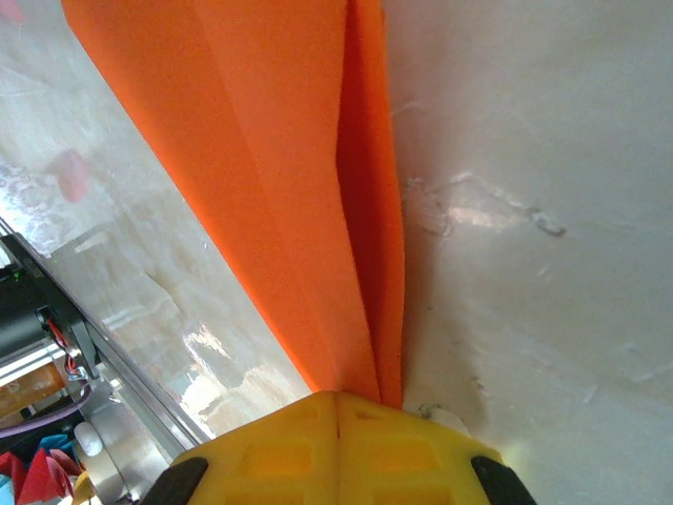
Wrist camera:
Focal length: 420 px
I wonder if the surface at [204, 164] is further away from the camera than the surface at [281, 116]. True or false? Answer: true
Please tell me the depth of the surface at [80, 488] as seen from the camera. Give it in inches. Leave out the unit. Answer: 23.4
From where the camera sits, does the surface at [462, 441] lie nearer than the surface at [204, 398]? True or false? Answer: true
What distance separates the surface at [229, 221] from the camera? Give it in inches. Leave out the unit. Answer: 3.7
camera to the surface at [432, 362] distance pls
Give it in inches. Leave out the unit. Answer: 2.7
